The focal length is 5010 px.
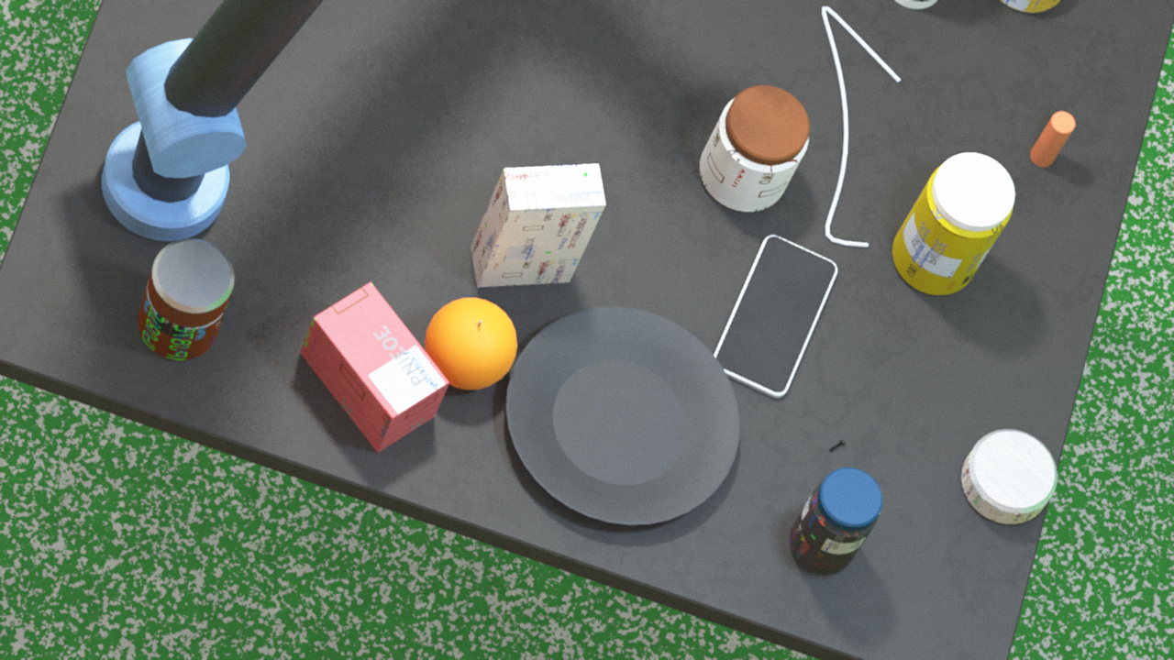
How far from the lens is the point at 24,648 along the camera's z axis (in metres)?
5.247

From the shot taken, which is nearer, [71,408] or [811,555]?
[811,555]

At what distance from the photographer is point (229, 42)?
4.356 metres

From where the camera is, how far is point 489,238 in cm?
459.6

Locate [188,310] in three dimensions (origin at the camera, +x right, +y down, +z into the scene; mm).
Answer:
(-355, -18, 4464)

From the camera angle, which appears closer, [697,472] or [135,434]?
[697,472]

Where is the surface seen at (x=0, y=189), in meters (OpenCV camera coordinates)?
(-0.640, -0.154, 5.468)

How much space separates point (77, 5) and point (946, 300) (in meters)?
1.276

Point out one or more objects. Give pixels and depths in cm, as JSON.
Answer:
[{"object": "box", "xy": [374, 367], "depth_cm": 451.2}]

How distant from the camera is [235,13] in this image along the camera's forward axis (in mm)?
4334

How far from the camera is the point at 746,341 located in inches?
184.23

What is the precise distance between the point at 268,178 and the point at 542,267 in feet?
0.883

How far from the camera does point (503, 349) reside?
4557 millimetres

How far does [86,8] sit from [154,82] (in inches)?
45.11

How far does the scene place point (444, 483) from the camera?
456.3 centimetres

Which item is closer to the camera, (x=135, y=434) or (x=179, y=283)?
(x=179, y=283)

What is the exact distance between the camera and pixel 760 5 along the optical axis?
4.848 m

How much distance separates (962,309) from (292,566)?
939 millimetres
